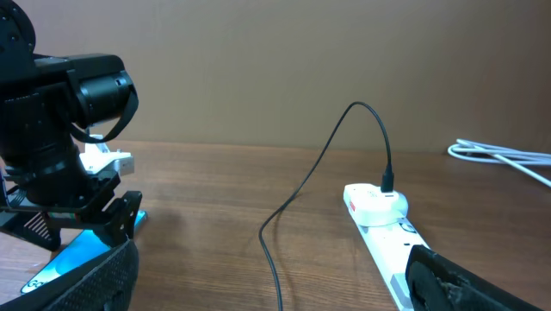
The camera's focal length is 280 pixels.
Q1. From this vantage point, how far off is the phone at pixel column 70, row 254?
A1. Looks like 33.4cm.

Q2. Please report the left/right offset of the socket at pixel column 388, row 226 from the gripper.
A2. Roughly 14.3cm right.

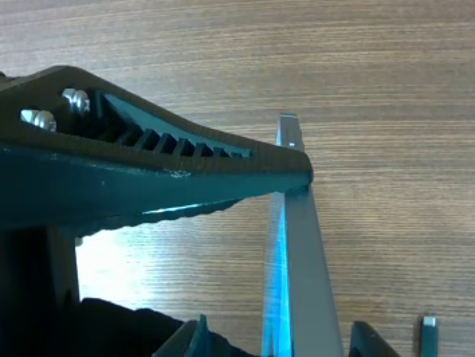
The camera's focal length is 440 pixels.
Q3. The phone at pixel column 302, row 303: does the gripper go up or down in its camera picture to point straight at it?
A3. Head up to aim at the phone at pixel column 302, row 303.

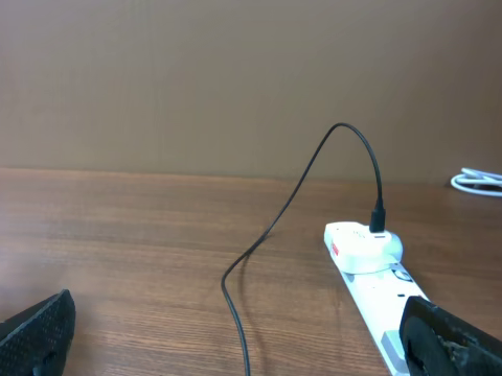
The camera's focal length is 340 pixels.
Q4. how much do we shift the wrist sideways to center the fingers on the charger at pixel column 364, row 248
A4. From here, 12.7cm right.

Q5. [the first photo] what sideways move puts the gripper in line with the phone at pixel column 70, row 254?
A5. Best guess: 24.6cm left.

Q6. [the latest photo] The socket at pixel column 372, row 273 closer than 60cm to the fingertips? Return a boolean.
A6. True

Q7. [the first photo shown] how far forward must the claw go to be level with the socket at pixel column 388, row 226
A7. I'd say 21.1cm.

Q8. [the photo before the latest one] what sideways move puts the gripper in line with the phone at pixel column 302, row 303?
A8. Looks like 0.4cm right.

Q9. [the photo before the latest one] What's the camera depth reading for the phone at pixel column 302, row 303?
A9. 7.1cm, roughly.

